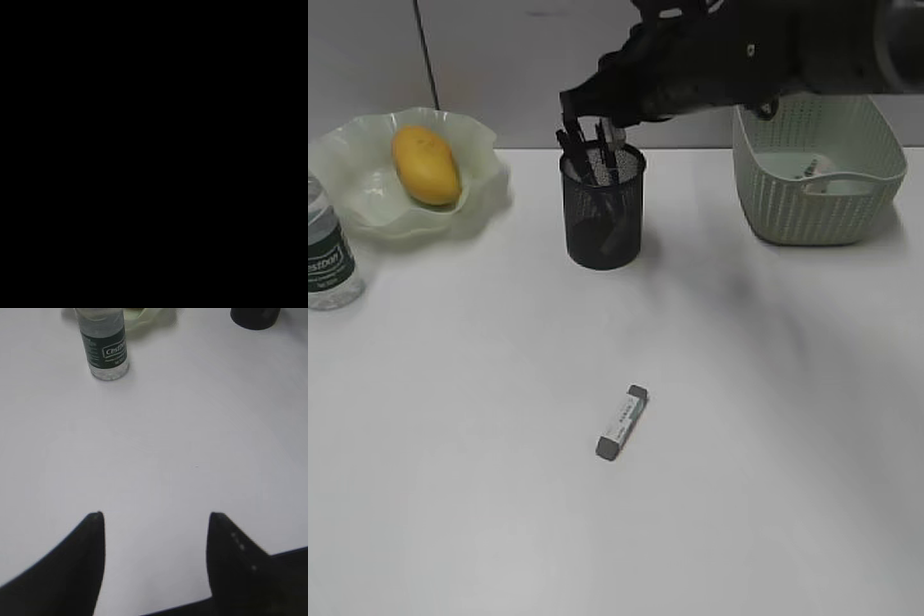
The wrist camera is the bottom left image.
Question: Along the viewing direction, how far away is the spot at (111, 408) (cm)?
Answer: It's 43.2 cm away.

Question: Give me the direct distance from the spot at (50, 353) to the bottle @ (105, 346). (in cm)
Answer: About 12.9 cm apart.

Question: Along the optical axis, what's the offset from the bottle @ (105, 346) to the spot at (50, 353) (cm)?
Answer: Around 8.3 cm, I think.

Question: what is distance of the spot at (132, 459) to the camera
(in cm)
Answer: 39.1 cm from the camera.

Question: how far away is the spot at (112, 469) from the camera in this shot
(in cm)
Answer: Roughly 38.4 cm.

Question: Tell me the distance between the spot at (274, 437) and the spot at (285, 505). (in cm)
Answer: My estimate is 9.2 cm.

